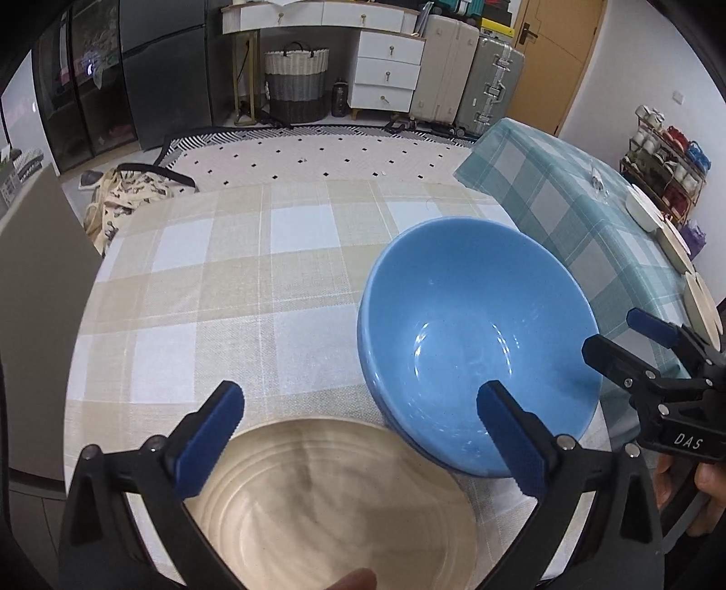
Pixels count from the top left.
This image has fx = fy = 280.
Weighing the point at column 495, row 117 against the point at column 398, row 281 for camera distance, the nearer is the point at column 398, row 281.
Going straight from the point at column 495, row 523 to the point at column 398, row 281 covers 0.221 m.
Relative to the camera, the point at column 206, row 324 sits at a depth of 0.230 m.
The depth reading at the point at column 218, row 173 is 0.945 m.
